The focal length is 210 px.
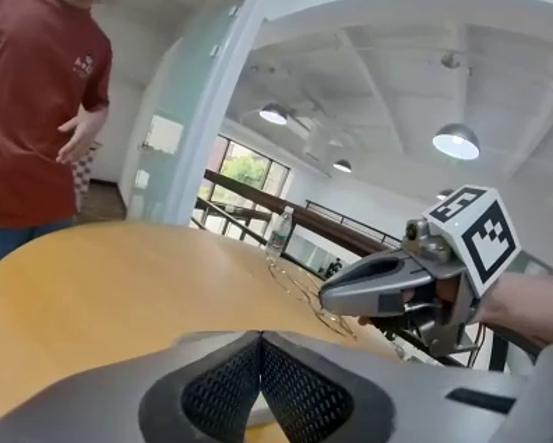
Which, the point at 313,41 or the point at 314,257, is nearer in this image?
the point at 313,41

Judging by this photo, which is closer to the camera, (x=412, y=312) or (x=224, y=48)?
(x=412, y=312)

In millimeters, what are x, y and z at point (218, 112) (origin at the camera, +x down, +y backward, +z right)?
(-685, -1204, -352)

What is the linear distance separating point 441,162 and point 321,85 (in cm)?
361.3

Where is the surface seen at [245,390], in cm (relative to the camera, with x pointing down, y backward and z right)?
(7.7, -7.9, -1.3)

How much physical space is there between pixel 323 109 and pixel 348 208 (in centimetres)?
284.0

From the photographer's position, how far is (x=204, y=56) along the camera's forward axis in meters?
1.186

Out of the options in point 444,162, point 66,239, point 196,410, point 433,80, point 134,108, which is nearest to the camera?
point 196,410

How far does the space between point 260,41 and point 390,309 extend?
1945 mm

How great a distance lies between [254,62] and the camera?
3350 millimetres

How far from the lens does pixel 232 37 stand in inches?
41.44

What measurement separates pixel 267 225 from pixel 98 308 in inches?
209.01

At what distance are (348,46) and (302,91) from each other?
157.4 cm

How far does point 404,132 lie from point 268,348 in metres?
5.438

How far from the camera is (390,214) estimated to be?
542.6cm

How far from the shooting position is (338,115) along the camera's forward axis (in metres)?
4.494

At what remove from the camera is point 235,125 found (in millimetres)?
4323

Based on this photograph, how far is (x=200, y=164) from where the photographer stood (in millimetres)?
1259

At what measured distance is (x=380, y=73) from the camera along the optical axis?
9.382 ft

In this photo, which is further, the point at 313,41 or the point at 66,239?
the point at 313,41

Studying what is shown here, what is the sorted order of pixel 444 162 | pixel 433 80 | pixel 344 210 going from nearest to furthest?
pixel 433 80, pixel 444 162, pixel 344 210

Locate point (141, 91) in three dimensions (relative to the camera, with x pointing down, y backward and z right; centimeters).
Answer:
(-231.1, -293.5, -230.6)

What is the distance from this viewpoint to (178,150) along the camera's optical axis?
1233 mm
